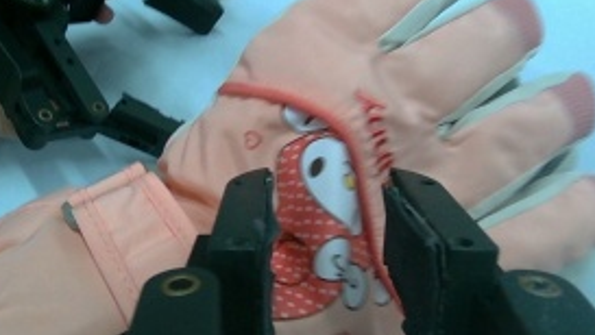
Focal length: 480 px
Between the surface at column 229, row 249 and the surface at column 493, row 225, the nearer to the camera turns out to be the surface at column 229, row 249.
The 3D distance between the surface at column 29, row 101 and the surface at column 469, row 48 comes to 16 cm.
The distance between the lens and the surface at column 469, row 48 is 14 cm.
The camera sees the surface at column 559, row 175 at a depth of 15 cm.
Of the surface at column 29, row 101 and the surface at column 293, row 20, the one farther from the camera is the surface at column 29, row 101.
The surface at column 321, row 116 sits 12 cm from the camera.
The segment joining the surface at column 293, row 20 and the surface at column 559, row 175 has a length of 9 cm.
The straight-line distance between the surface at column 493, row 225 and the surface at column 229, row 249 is 8 cm.
